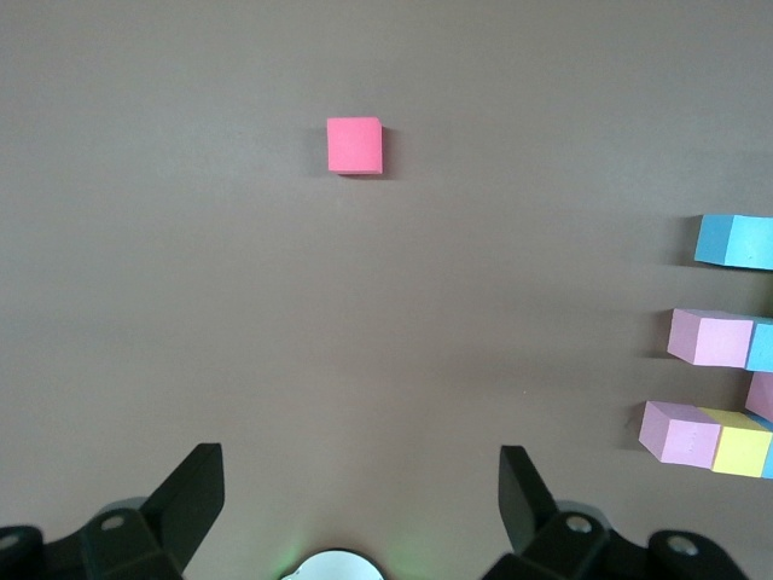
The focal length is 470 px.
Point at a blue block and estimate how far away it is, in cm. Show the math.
Pixel: (731, 241)
Edges: (733, 265), (737, 215)
Size in the image = √((737 − 733)² + (265 − 215)²) = 50 px
True size ≈ 5.8 cm
Distance = focal length × true size / size in the image = 470 × 5.8 / 50 = 54.5 cm
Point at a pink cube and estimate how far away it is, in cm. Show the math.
Pixel: (353, 135)
Edges: (355, 117), (355, 173)
Size in the image = 173 − 117 = 56 px
True size ≈ 6.3 cm
Distance = focal length × true size / size in the image = 470 × 6.3 / 56 = 52.9 cm
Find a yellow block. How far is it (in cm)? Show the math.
Pixel: (744, 440)
Edges: (730, 472), (738, 412)
Size in the image = √((738 − 730)² + (472 − 412)²) = 61 px
True size ≈ 7.9 cm
Distance = focal length × true size / size in the image = 470 × 7.9 / 61 = 60.9 cm
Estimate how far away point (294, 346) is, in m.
0.652
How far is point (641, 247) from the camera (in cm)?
60.5
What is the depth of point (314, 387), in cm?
66.1
